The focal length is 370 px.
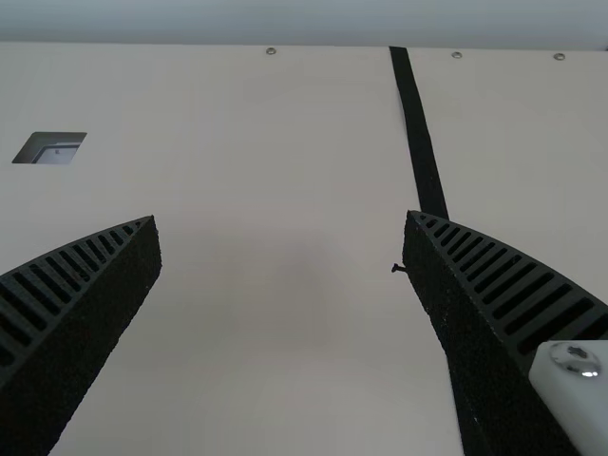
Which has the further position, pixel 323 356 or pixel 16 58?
pixel 16 58

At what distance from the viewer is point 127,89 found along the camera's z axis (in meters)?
0.460

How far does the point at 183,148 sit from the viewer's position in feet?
1.288

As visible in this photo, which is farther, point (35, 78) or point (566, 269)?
point (35, 78)

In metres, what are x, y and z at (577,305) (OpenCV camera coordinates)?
(0.053, 0.015, 0.072)

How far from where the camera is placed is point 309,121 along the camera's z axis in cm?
42.0

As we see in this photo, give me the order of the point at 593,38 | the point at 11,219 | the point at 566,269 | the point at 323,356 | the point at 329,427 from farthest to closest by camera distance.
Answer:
the point at 593,38, the point at 11,219, the point at 566,269, the point at 323,356, the point at 329,427

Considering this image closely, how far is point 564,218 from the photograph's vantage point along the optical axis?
0.336 m

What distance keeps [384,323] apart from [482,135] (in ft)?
0.832

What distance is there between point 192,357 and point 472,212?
267 mm

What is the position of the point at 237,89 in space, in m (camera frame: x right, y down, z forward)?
(-0.082, -0.169, 0.458)

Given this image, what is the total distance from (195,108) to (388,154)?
0.229 m

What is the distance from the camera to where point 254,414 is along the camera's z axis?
0.239 m

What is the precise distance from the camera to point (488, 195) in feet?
1.156

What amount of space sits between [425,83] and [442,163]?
14.7 cm

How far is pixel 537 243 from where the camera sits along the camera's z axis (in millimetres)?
319

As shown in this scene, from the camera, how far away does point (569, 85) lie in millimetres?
465

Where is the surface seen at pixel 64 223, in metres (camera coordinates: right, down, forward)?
(-0.217, -0.003, 0.333)

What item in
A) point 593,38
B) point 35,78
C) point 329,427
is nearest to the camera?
point 329,427

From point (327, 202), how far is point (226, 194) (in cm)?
9.6

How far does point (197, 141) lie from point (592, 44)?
59.9cm

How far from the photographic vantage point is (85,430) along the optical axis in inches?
9.21

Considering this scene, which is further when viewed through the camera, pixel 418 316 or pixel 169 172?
pixel 169 172
